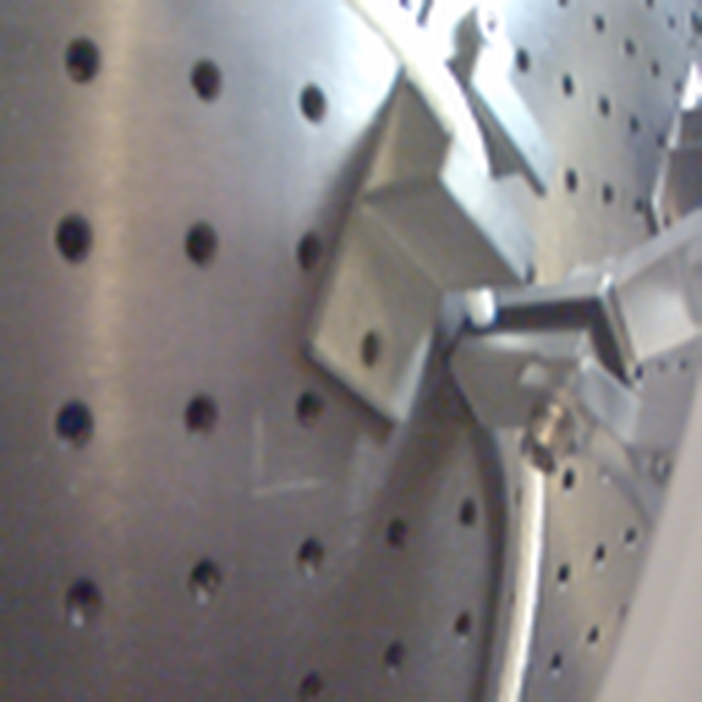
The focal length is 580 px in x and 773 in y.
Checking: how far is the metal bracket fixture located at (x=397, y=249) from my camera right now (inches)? 4.9
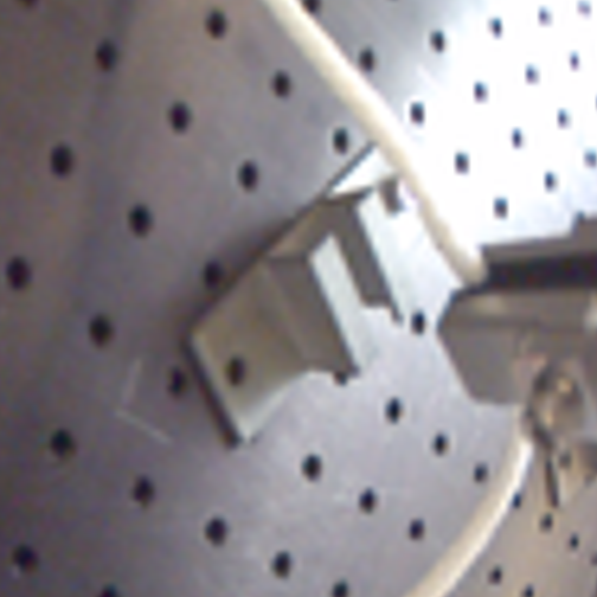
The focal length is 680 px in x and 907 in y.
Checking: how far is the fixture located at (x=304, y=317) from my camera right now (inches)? 7.2
